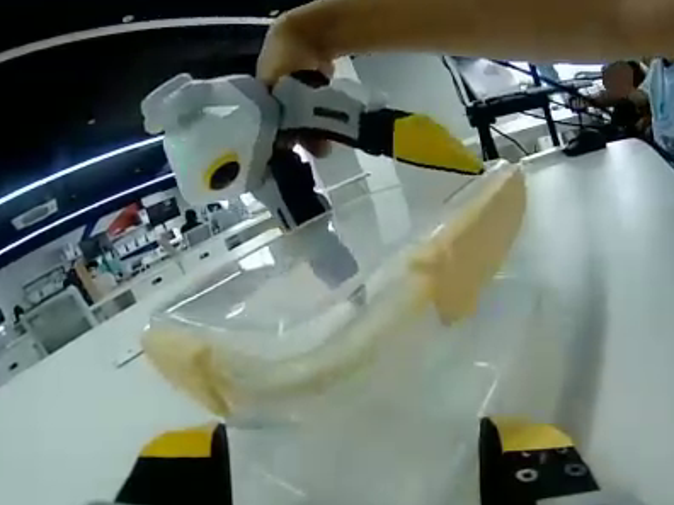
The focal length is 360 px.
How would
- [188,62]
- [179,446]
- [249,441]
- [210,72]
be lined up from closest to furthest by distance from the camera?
[179,446] < [249,441] < [188,62] < [210,72]

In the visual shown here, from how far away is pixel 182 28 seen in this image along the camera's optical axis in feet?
8.876

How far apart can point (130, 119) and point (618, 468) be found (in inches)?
196.82

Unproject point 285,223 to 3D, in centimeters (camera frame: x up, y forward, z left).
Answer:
(2.2, 27.0, 3.9)

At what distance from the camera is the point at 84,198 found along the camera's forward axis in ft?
17.211

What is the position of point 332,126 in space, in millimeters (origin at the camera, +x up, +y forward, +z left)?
(71, 195, 3)

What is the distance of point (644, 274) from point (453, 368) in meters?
0.126

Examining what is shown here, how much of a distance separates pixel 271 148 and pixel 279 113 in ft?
0.089

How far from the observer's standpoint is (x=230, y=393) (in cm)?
9.0

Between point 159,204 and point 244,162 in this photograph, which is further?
point 159,204

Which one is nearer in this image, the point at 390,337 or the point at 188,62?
the point at 390,337

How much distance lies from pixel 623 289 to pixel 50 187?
6.579 metres

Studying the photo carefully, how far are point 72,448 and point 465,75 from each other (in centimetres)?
97.4

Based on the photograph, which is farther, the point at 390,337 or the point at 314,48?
the point at 314,48

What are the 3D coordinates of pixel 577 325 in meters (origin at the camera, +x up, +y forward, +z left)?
(-0.035, 0.144, -0.117)

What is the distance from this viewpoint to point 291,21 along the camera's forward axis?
0.222 metres

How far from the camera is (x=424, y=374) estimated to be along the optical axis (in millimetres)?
167

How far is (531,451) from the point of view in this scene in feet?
0.238

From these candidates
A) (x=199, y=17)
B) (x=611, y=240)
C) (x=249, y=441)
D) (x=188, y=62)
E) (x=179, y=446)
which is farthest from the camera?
(x=188, y=62)

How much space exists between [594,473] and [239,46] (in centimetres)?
443.4

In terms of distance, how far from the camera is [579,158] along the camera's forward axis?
48.9 cm

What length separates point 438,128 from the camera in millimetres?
161

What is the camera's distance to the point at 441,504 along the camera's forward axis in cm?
9.1
